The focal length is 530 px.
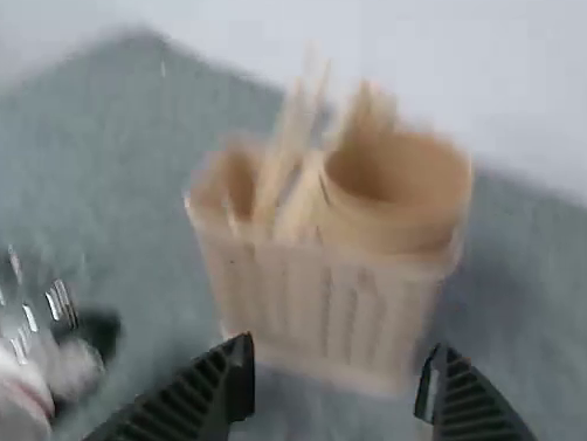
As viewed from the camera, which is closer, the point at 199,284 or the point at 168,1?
the point at 199,284

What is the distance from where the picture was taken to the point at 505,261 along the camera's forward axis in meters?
0.45

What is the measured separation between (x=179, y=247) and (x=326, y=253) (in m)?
0.22

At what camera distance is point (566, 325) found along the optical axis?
403mm

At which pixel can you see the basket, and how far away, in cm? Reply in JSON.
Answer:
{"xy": [319, 298], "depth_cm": 34.5}

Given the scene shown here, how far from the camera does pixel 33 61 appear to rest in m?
0.97

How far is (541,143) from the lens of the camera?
52.2cm

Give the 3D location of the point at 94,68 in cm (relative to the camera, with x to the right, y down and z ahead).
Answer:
(-26.8, -20.4, 71.8)

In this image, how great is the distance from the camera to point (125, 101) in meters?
0.67

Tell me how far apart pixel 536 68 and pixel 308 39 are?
0.24 m

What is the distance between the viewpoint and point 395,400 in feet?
1.20

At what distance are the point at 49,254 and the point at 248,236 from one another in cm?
26.2

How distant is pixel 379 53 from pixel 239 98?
0.18 metres

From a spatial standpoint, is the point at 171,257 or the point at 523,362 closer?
the point at 523,362

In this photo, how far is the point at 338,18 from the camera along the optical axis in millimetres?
562

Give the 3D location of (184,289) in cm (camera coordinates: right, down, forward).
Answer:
(-9.4, 5.9, 45.2)

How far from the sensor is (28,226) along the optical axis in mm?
522

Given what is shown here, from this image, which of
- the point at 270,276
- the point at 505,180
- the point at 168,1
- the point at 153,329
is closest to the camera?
the point at 270,276
